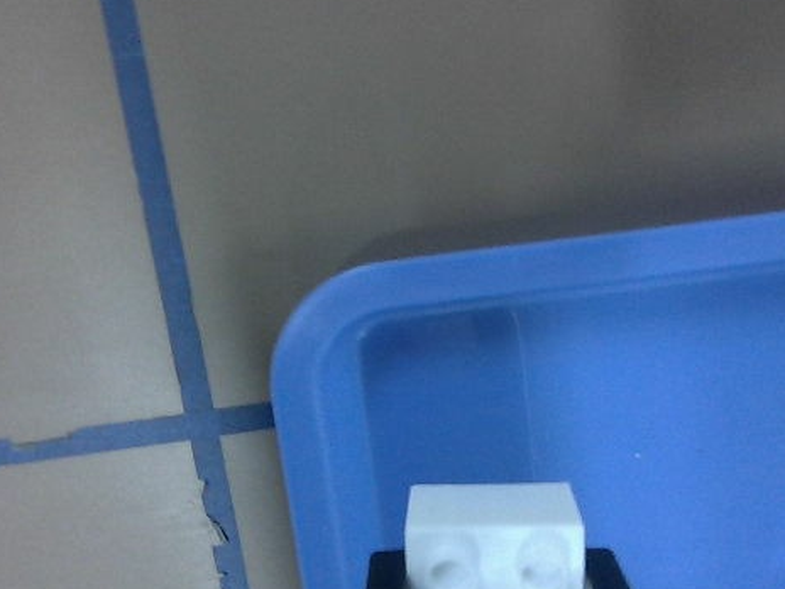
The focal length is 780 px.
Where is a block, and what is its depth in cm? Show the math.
Pixel: (494, 550)
Edges: (410, 586), (582, 586)
Apparent size = 582 - 410 = 172 px
True size ≈ 3.1 cm
Distance from the camera = focal length * true size / apparent size = 780 * 3.1 / 172 = 14.1 cm
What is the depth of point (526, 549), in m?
0.14
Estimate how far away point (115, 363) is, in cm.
26.0
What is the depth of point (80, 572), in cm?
27.8
